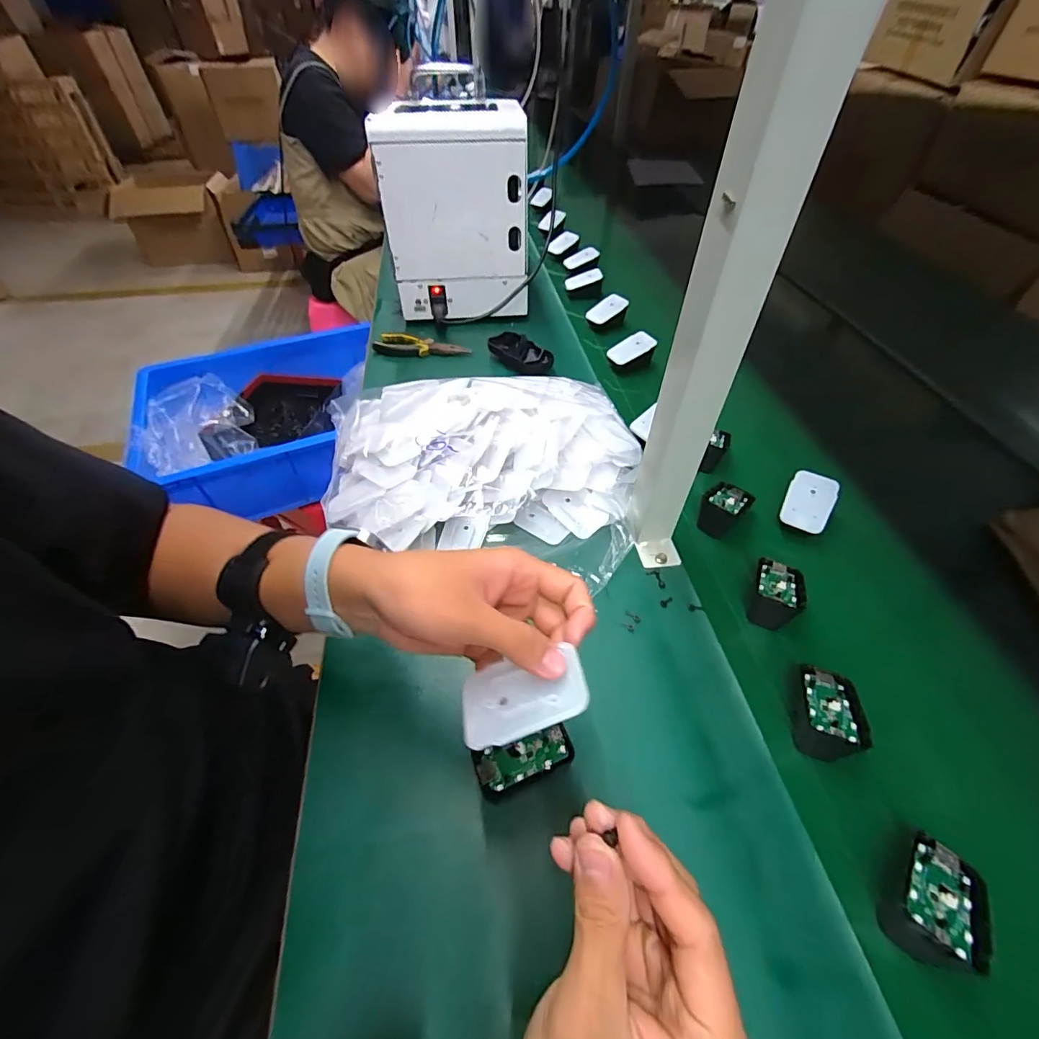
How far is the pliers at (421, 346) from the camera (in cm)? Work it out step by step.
Edge pixels: (372, 344), (469, 349)
Actual span parallel to the image plane ≈ 15.5 cm
Span in the image = sqrt((469 - 372)^2 + (349 - 344)^2) = 97 px
Focal length ≈ 470 px
Depth = focal length * actual span / span in the image = 470 * 15.5 / 97 = 75.1 cm
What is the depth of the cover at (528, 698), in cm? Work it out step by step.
Edge pixels: (462, 715), (586, 681)
Actual span parallel to the image plane ≈ 6.9 cm
Span in the image = sqrt((586 - 462)^2 + (715 - 681)^2) = 129 px
Depth = focal length * actual span / span in the image = 470 * 6.9 / 129 = 25.1 cm
